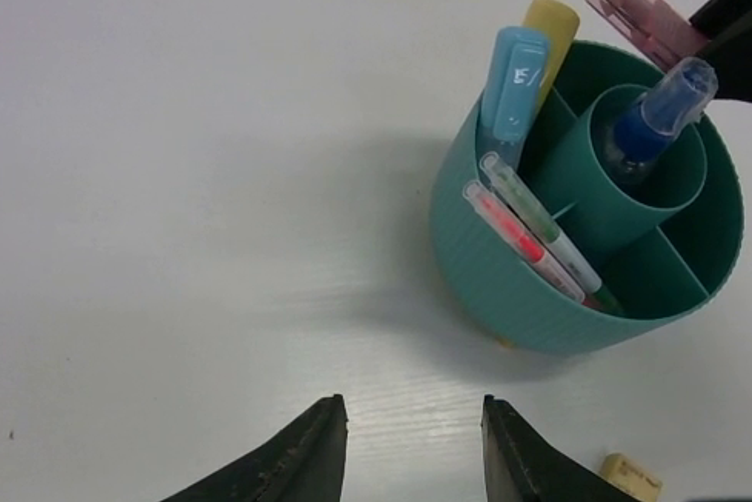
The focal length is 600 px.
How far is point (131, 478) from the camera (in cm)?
27.2
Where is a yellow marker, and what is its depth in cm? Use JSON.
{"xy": [548, 16], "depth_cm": 25.6}
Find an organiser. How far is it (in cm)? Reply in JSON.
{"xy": [674, 267], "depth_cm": 28.8}
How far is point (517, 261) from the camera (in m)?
0.257
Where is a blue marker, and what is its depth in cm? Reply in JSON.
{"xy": [517, 70], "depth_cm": 25.0}
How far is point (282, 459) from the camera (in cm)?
10.2
